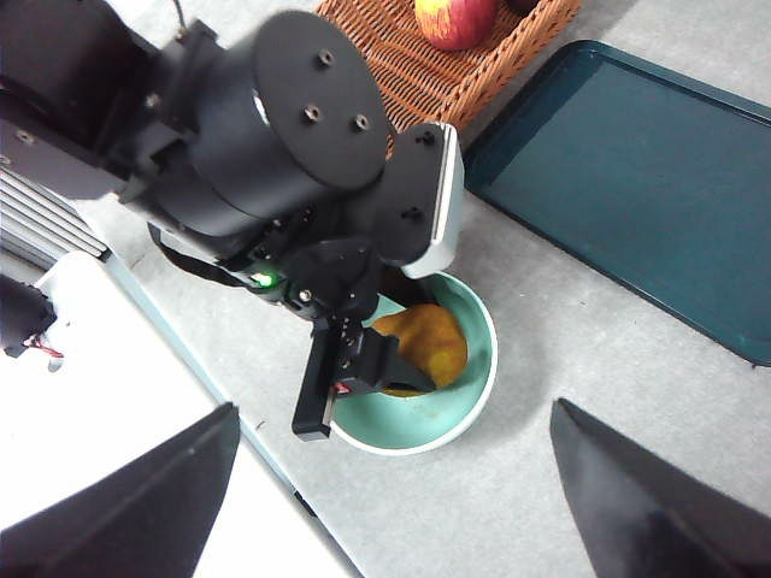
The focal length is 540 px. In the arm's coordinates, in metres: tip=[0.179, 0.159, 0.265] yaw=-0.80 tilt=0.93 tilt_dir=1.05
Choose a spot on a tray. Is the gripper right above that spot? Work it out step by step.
Tray: pixel (627, 181)
Spot straight below the gripper: (533, 525)
Gap right in the picture ≈ 0.093 m
Gap up in the picture ≈ 0.225 m
Picture right, in the arm's axes = (cos(yaw), sin(yaw)) = (cos(-0.80), sin(-0.80)) = (0.697, -0.717)
Picture up, in the arm's axes = (-sin(yaw), cos(yaw)) = (0.717, 0.697)
Move = gap right × picture right + gap up × picture up = 0.093 × (0.697, -0.717) + 0.225 × (0.717, 0.697) = (0.226, 0.090) m
Target = tip + move = (0.179, 0.159) + (0.226, 0.090) = (0.405, 0.249) m
Distance to move = √(0.226² + 0.090²) = 0.243 m
Lined up (within 0.02 m)? 0.243 ≥ 0.02, so no
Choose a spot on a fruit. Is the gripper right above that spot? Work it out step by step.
Fruit: pixel (423, 341)
Spot straight below the gripper: (533, 525)
Gap right in the picture ≈ -0.043 m
Gap up in the picture ≈ 0.093 m
Picture right, in the arm's axes = (cos(yaw), sin(yaw)) = (cos(-0.80), sin(-0.80)) = (0.697, -0.717)
Picture up, in the arm's axes = (-sin(yaw), cos(yaw)) = (0.717, 0.697)
Move = gap right × picture right + gap up × picture up = -0.043 × (0.697, -0.717) + 0.093 × (0.717, 0.697) = (0.037, 0.096) m
Target = tip + move = (0.179, 0.159) + (0.037, 0.096) = (0.216, 0.255) m
Distance to move = √(0.037² + 0.096²) = 0.103 m
Lined up (within 0.02 m)? 0.103 ≥ 0.02, so no
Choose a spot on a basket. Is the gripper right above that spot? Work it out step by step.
Basket: pixel (447, 66)
Spot straight below the gripper: (533, 525)
Gap right in the picture ≈ -0.030 m
Gap up in the picture ≈ 0.374 m
Picture right, in the arm's axes = (cos(yaw), sin(yaw)) = (cos(-0.80), sin(-0.80)) = (0.697, -0.717)
Picture up, in the arm's axes = (-sin(yaw), cos(yaw)) = (0.717, 0.697)
Move = gap right × picture right + gap up × picture up = -0.030 × (0.697, -0.717) + 0.374 × (0.717, 0.697) = (0.247, 0.282) m
Target = tip + move = (0.179, 0.159) + (0.247, 0.282) = (0.426, 0.441) m
Distance to move = √(0.247² + 0.282²) = 0.375 m
Lined up (within 0.02 m)? 0.375 ≥ 0.02, so no
